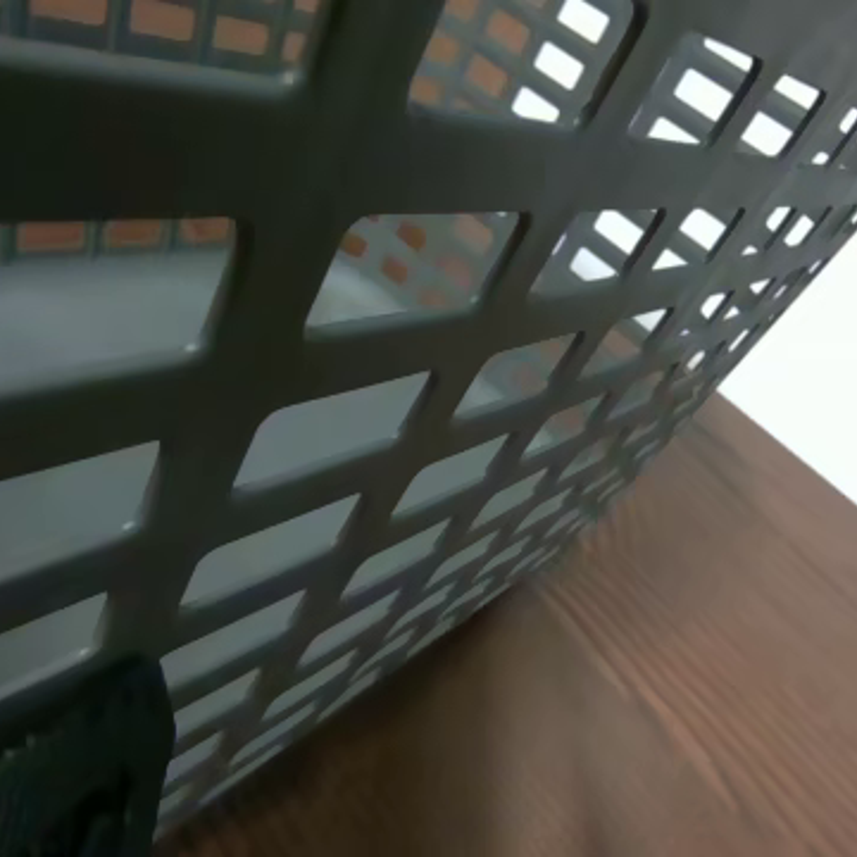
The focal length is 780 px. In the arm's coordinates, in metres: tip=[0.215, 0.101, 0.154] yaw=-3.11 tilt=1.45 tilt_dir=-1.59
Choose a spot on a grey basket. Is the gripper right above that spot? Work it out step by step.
Grey basket: at (355, 358)
Going straight down, the gripper lands: below the image
Error right in the image ~ -0.034 m
Error up in the image ~ 0.020 m
Image right, in the arm's axes = (cos(yaw), sin(yaw)) = (cos(-3.11), sin(-3.11)) = (-1.000, -0.032)
Image up, in the arm's axes = (-sin(yaw), cos(yaw)) = (0.032, -1.000)
Move = error right * image right + error up * image up = -0.034 * (-1.000, -0.032) + 0.020 * (0.032, -1.000) = (0.035, -0.019) m
Target = tip + move = (0.215, 0.101) + (0.035, -0.019) = (0.250, 0.082) m
Distance to move = sqrt(0.035**2 + (-0.019)**2) = 0.040 m
Lined up (within 0.02 m)? 0.040 >= 0.02, so no
